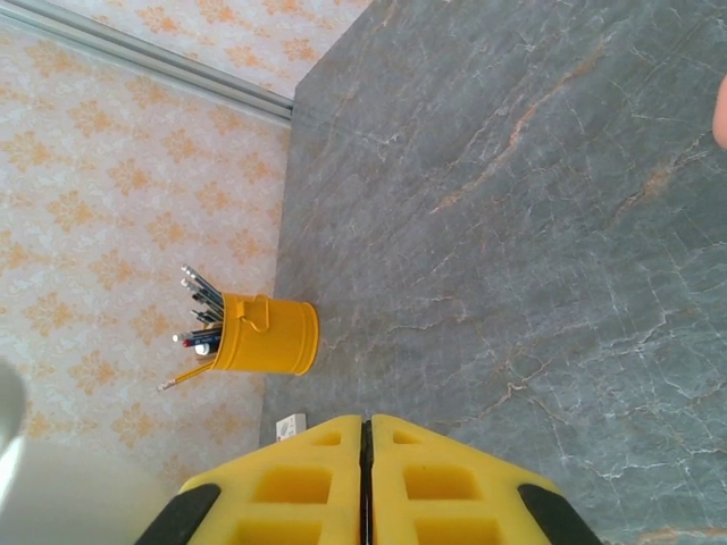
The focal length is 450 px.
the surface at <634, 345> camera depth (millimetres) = 235
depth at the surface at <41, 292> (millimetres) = 581
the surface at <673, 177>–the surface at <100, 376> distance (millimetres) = 675
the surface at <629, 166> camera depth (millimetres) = 252
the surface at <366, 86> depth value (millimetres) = 538
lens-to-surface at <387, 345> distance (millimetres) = 418
